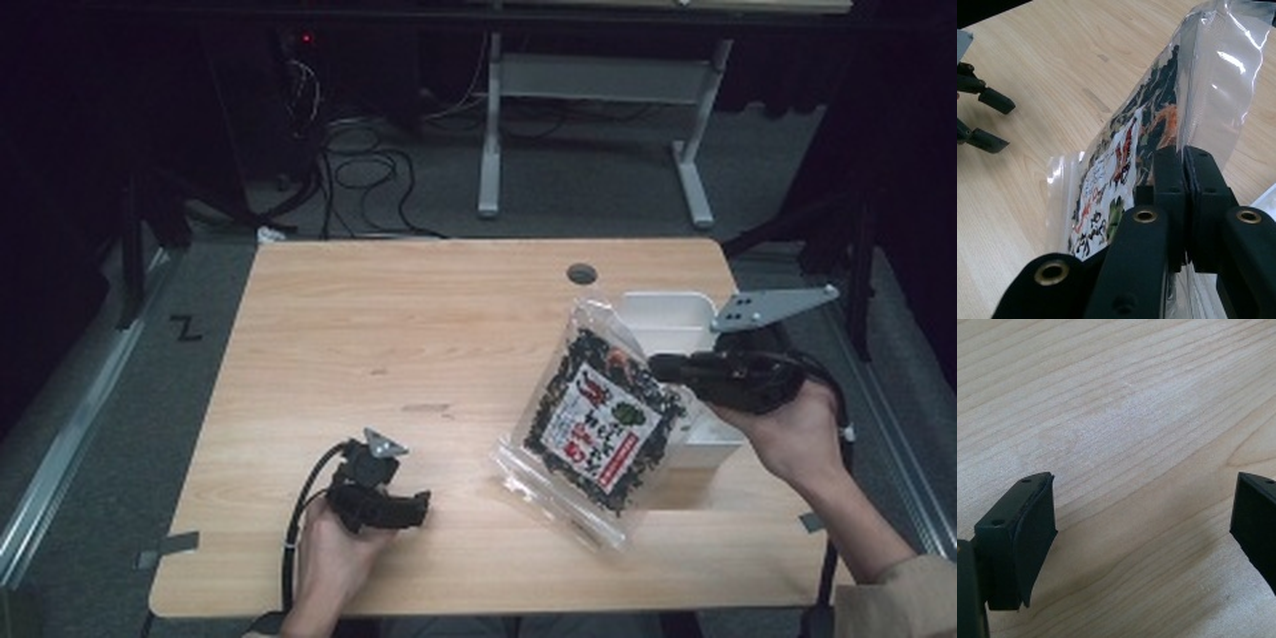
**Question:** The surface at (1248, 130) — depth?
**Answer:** The camera sees the surface at (1248, 130) at a depth of 361 millimetres.

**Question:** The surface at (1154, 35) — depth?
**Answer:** The camera sees the surface at (1154, 35) at a depth of 484 millimetres.

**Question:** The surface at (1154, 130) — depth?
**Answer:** The camera sees the surface at (1154, 130) at a depth of 144 millimetres.

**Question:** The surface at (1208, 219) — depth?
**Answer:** The camera sees the surface at (1208, 219) at a depth of 77 millimetres.

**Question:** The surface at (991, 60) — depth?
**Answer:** The camera sees the surface at (991, 60) at a depth of 491 millimetres.

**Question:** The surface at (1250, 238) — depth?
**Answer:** The camera sees the surface at (1250, 238) at a depth of 61 millimetres.

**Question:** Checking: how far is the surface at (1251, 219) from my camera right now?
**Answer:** Seen from the camera, the surface at (1251, 219) lies at a depth of 68 millimetres.

